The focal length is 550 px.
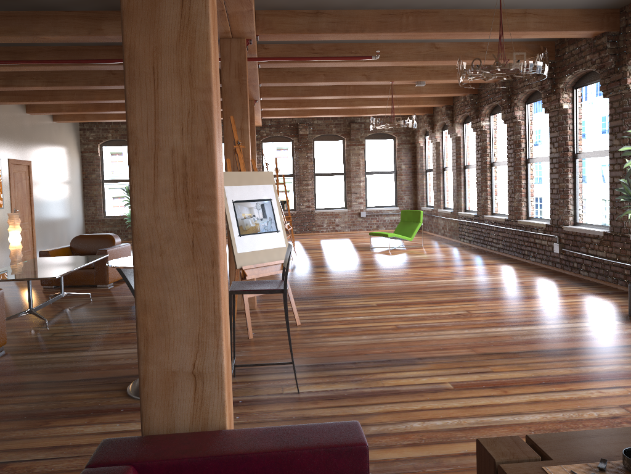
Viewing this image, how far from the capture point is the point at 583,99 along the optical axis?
7739 millimetres

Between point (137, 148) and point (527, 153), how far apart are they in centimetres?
871

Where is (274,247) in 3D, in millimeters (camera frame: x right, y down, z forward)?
(-413, 363, 5500)

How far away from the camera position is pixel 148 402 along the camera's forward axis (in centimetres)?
186

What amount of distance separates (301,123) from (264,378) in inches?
472

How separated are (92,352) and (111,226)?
11.0 meters

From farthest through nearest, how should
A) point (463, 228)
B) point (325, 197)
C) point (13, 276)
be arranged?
1. point (325, 197)
2. point (463, 228)
3. point (13, 276)

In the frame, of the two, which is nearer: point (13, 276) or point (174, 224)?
point (174, 224)

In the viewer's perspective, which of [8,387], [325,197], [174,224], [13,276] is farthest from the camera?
[325,197]

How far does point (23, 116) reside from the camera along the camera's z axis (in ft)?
37.4

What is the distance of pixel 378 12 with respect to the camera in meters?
6.27

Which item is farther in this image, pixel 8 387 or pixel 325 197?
pixel 325 197

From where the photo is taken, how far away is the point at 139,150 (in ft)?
5.96

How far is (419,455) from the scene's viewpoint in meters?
2.81

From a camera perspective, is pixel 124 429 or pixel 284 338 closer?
pixel 124 429

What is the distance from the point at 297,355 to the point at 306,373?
445 millimetres

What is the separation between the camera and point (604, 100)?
7250mm

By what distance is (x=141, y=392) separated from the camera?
1854 millimetres

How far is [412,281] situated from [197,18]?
637 centimetres

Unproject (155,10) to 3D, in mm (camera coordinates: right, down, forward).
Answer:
(-528, -664, 1801)

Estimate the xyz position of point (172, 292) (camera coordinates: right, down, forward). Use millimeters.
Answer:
(-483, 272, 1849)

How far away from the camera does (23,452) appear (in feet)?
9.81

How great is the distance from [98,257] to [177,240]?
5812 mm
